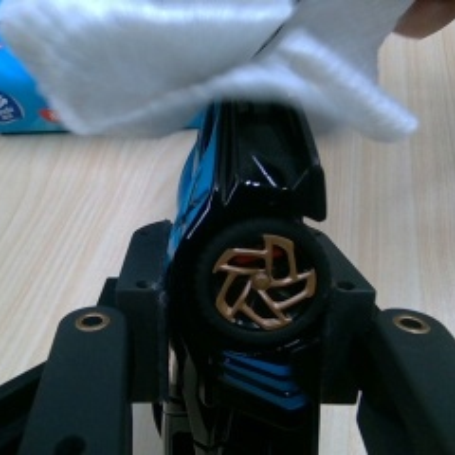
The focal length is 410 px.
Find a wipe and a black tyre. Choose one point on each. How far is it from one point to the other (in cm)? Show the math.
Wipe: pixel (237, 50), depth ≈ 9.3 cm
Black tyre: pixel (264, 279), depth ≈ 7.8 cm
Gap in the image plane ≈ 5.0 cm
Depth gap = 9.3 − 7.8 = 1.5 cm
Distance = √(gap in the image plane² + depth gap²) = √(5.0² + 1.5²) = 5.2 cm
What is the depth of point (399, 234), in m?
0.217
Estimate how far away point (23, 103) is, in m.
0.299
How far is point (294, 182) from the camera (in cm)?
7.7
